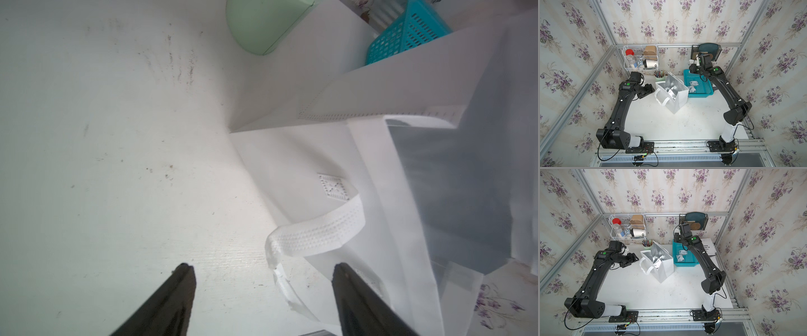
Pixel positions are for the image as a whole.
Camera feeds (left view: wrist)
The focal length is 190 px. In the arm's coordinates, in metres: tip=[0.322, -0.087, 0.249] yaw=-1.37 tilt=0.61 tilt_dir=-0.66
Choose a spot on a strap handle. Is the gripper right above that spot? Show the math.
Strap handle: pixel (320, 229)
Where the gripper would land: (196, 187)
Offset right in the image ≈ 0.044 m
Offset up in the image ≈ 0.009 m, ignoring height (the point only appears below the landing spot because of the viewpoint)
Image right, in the arm's axes = (cos(yaw), sin(yaw)) = (cos(-1.37), sin(-1.37)) = (0.199, -0.980)
Image up, in the arm's axes = (-sin(yaw), cos(yaw)) = (0.980, 0.199)
Move = offset right * image right + offset up * image up = 0.044 * (0.199, -0.980) + 0.009 * (0.980, 0.199) = (0.018, -0.041) m
Goal = tip + move = (0.322, -0.087) + (0.018, -0.041) = (0.340, -0.128) m
Distance to move = sqrt(0.018^2 + (-0.041)^2) = 0.045 m
Lined up (within 0.02 m)? 0.045 >= 0.02, so no
